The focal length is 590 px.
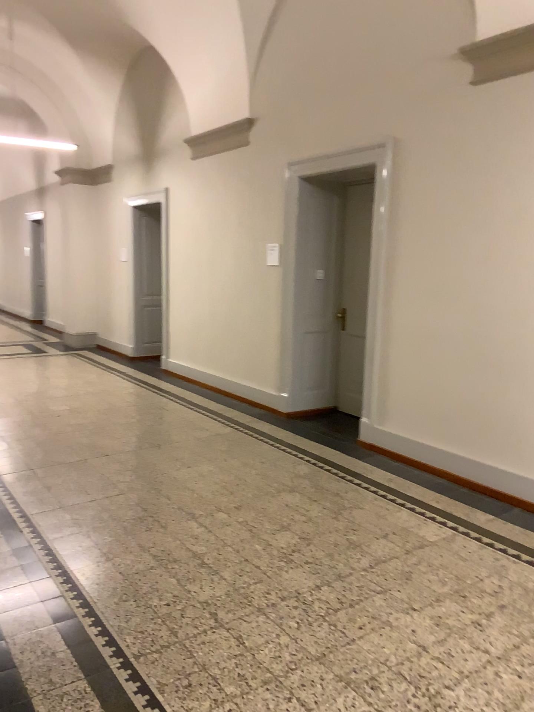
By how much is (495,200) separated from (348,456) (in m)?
2.23

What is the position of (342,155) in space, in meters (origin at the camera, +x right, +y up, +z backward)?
(0.64, 1.61, -4.95)

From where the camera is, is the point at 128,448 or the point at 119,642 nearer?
the point at 119,642

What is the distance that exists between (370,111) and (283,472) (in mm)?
2963

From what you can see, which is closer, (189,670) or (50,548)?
(189,670)

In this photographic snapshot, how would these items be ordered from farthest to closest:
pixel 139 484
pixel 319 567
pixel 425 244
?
1. pixel 425 244
2. pixel 139 484
3. pixel 319 567

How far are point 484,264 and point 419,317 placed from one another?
685 mm

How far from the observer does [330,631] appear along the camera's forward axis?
2.53 metres

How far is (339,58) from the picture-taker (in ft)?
16.3

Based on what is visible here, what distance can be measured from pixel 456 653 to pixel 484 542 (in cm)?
107

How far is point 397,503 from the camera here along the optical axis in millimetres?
3881

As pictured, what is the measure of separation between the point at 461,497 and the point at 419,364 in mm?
1064

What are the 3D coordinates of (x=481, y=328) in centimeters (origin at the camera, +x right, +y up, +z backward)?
(149, 14, -408)

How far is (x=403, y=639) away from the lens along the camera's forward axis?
247 centimetres

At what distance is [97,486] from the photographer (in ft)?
13.2

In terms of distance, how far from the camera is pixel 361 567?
306 centimetres

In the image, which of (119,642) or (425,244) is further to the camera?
(425,244)

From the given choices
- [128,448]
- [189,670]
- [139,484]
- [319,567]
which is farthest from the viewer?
[128,448]

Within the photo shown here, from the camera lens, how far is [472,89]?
404 centimetres

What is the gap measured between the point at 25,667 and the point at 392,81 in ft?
14.7

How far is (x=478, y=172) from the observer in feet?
13.2

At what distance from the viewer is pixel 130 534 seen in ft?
11.0

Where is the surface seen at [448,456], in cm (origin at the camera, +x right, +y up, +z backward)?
(134, -79, -434)
